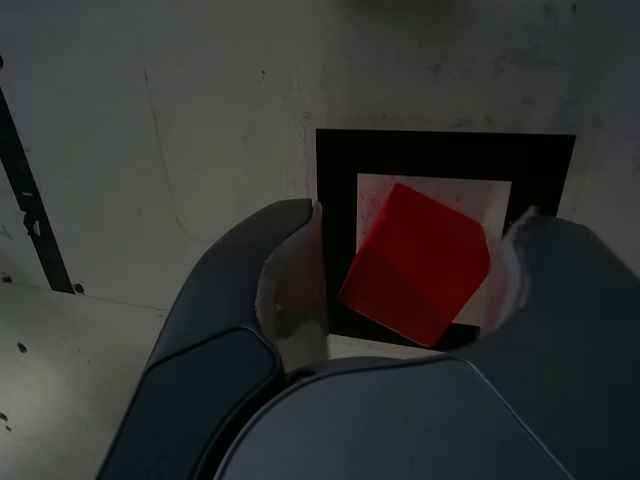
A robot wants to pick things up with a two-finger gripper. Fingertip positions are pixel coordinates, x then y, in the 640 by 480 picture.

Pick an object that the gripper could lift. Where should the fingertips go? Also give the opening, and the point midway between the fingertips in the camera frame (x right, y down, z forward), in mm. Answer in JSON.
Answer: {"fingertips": [[344, 213], [482, 287]], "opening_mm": 63, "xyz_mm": [39, 4, 159]}

